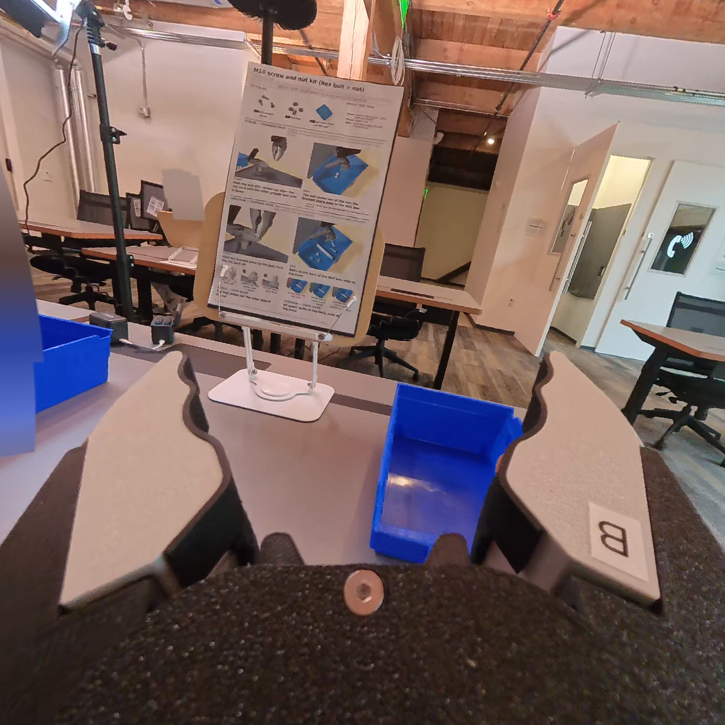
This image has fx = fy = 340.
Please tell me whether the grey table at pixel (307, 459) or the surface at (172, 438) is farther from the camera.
The grey table at pixel (307, 459).

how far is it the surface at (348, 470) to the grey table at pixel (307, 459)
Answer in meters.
0.068 meters.

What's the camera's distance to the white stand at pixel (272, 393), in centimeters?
68.7 centimeters.

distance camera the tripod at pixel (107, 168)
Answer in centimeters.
85.7 centimeters.

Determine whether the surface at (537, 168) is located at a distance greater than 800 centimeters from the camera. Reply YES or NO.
NO.

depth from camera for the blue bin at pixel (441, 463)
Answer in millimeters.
577 millimeters.

